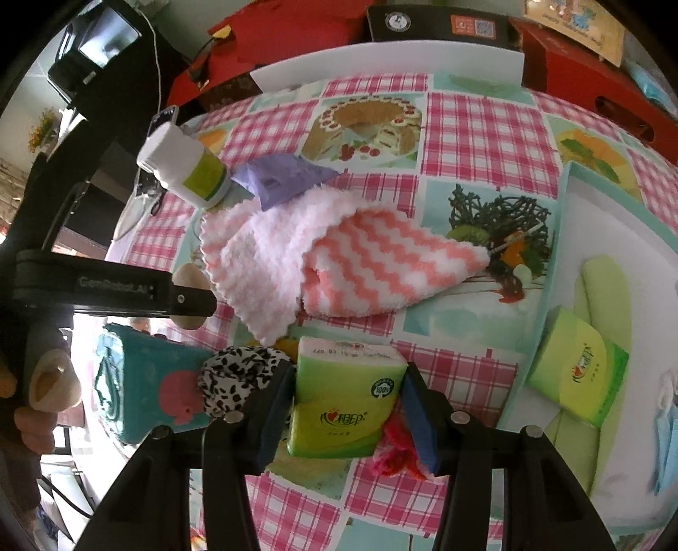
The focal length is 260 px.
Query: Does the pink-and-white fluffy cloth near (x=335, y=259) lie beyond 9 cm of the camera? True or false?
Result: true
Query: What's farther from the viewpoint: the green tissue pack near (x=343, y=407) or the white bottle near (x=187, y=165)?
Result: the white bottle
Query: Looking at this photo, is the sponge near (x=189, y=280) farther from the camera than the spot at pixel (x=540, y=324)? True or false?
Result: true
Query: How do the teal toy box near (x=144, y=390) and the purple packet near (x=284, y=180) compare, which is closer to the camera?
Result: the teal toy box
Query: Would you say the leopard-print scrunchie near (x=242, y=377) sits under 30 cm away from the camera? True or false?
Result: true
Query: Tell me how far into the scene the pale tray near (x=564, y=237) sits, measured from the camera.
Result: 12.9 cm
